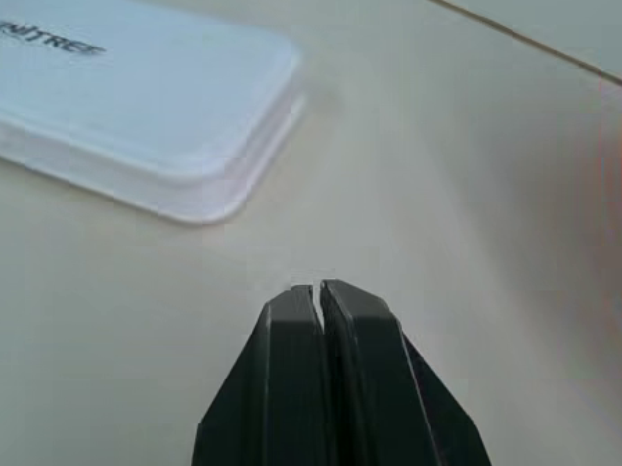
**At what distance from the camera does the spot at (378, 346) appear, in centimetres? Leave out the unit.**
6.9

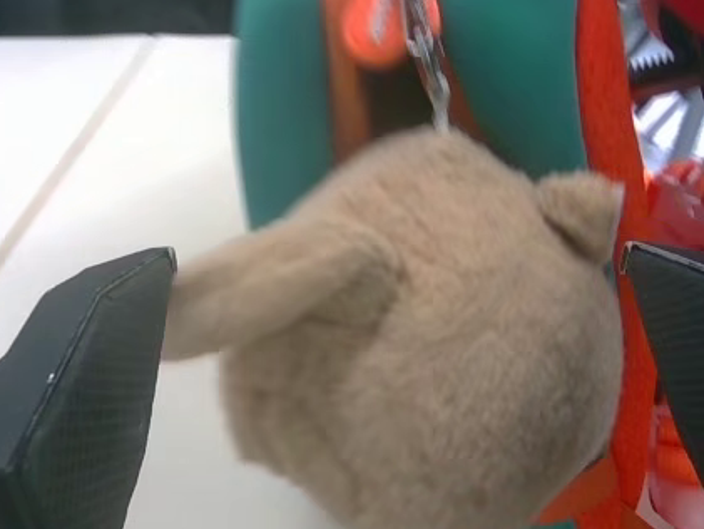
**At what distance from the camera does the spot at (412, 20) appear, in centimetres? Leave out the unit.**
12.4

